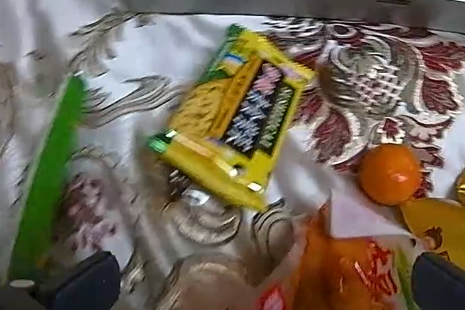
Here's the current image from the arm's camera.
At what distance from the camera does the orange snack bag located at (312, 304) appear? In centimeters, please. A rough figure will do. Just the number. 19
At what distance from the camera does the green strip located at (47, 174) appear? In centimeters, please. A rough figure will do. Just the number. 20
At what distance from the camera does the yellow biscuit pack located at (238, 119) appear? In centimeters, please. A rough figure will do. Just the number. 22
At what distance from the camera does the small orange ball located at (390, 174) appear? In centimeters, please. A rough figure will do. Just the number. 24
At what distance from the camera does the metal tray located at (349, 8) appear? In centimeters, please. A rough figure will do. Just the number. 31
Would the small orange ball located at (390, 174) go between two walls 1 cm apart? nope
